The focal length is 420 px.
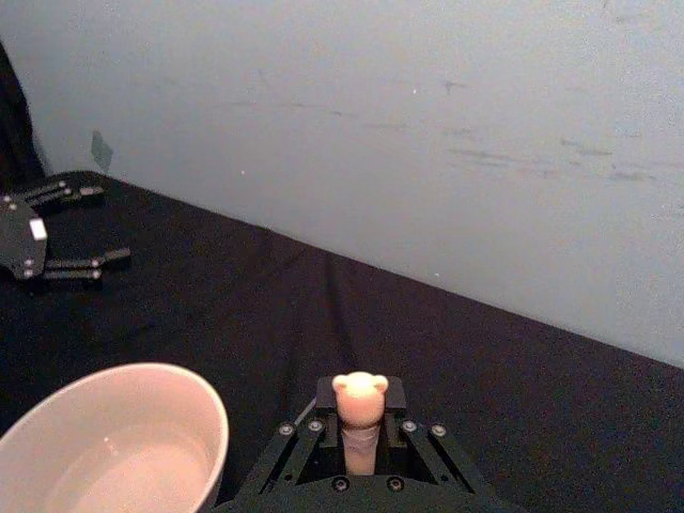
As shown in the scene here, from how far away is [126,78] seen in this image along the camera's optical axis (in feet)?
2.01

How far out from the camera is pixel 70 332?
0.42m

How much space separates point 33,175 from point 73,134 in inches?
7.34

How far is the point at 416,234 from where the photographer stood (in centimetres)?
47.8

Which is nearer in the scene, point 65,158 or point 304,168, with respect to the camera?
point 304,168

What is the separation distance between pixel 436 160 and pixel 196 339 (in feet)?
0.98

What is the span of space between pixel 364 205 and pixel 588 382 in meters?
0.29

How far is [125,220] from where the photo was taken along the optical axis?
2.023ft

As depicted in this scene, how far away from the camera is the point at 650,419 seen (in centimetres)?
33.9

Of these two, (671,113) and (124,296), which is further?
(124,296)

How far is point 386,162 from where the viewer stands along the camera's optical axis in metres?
0.46

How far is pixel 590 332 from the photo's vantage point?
42.3 cm

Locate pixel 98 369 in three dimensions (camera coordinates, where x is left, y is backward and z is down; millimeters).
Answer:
(218, -379, 102)

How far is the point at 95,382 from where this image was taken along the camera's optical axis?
27.7 centimetres

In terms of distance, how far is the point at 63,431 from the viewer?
0.27m

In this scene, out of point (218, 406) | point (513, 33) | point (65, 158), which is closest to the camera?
point (218, 406)

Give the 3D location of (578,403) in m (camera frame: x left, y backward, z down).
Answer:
(-0.202, -0.352, 0.124)

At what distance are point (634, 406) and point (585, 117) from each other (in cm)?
24.4

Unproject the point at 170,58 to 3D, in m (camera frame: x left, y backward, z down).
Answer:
(0.222, -0.550, -0.262)

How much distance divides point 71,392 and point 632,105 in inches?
17.80

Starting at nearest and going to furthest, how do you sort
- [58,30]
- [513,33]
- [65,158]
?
[513,33]
[58,30]
[65,158]

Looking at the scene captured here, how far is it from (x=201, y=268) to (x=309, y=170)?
179 mm

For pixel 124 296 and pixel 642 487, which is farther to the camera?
pixel 124 296
